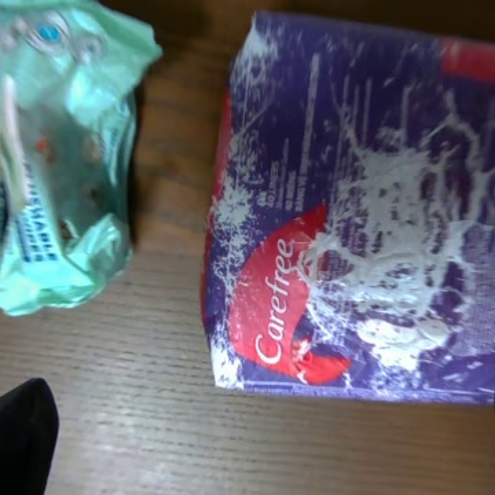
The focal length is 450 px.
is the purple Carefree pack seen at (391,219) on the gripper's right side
yes
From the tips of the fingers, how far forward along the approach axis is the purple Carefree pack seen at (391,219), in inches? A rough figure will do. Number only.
2
